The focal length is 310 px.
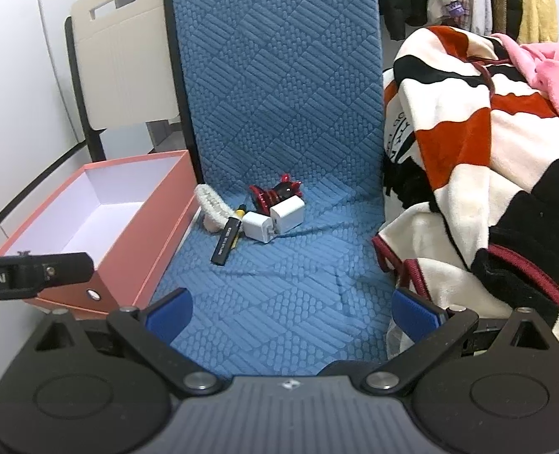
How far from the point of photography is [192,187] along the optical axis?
0.61 meters

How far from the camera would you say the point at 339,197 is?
57.9 centimetres

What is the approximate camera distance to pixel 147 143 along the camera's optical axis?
112.8cm

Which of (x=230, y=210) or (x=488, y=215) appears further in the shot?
(x=230, y=210)

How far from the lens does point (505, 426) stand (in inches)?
1.40

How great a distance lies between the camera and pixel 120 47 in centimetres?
51.8

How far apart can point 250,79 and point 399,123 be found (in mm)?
276

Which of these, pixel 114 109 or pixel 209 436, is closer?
pixel 209 436

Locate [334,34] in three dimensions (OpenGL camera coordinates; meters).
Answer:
(0.086, 0.311, -0.428)

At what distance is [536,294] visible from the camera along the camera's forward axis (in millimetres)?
145

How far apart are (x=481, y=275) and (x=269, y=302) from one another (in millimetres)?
292

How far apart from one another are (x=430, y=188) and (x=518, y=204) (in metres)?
0.13

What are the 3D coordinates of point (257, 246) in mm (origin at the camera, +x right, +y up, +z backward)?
(-37, -32, -519)

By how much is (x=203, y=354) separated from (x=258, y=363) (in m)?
0.07

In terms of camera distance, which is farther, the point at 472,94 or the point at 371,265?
the point at 371,265

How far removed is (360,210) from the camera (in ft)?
1.82

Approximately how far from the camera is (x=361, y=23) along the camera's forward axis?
0.40 metres
